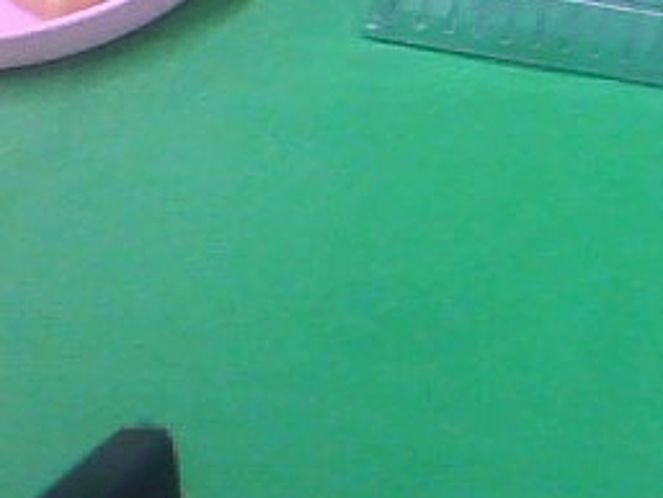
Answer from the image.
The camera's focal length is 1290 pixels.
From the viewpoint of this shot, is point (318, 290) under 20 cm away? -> No
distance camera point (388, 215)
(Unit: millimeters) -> 420 mm
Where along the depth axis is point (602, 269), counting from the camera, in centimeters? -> 40.0 cm
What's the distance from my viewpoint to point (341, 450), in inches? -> 14.9 in
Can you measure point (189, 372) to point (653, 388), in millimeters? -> 139 mm
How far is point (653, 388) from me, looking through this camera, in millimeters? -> 377 mm
